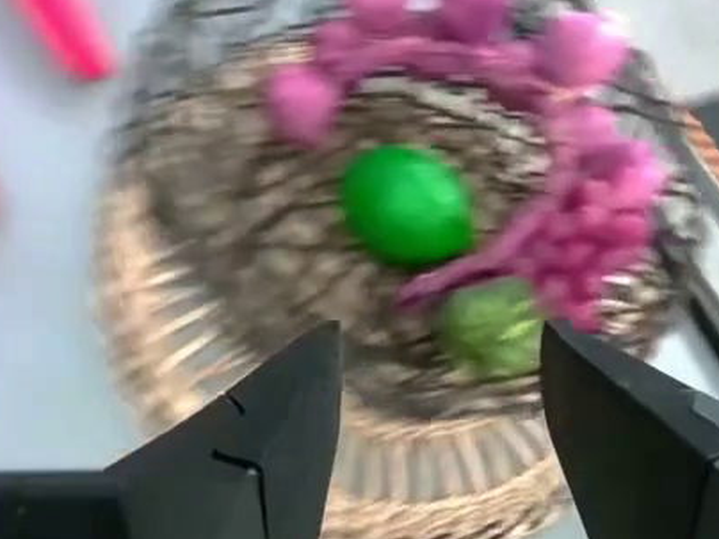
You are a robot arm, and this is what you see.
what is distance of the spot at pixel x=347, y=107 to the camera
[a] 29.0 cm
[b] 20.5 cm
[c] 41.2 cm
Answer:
c
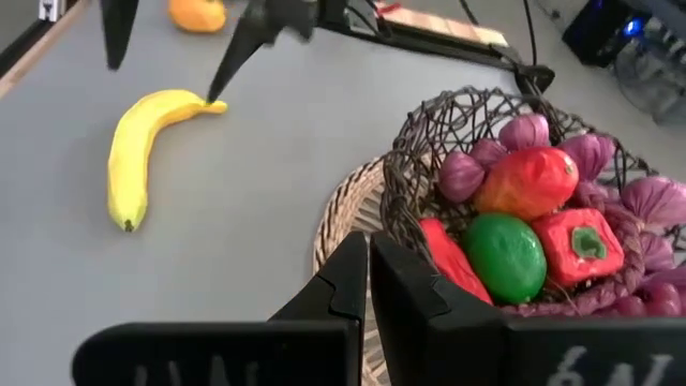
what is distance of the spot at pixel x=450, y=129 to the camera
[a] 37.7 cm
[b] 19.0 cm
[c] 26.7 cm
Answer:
a
